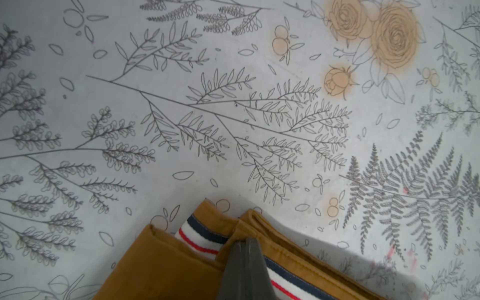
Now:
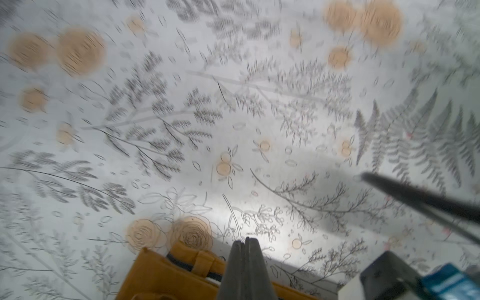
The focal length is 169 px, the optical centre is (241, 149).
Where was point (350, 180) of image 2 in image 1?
[333, 248]
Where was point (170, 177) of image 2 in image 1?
[56, 260]
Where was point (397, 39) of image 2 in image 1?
[411, 63]
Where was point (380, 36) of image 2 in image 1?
[392, 56]
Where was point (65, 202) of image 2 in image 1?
out of view
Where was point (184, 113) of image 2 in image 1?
[82, 149]
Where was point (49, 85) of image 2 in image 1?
out of view
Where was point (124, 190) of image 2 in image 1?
out of view
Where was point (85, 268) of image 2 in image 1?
out of view
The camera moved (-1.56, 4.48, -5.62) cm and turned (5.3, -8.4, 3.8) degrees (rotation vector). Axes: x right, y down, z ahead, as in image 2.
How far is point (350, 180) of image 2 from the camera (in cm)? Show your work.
Match in image 1: (333, 248)
Lens distortion: small, but non-square pixels can throw off triangulation
Depth by eye ≈ 16.1 cm
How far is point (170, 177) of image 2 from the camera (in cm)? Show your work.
Match in image 1: (56, 260)
Lens distortion: small, but non-square pixels can throw off triangulation
Depth by eye ≈ 15.1 cm
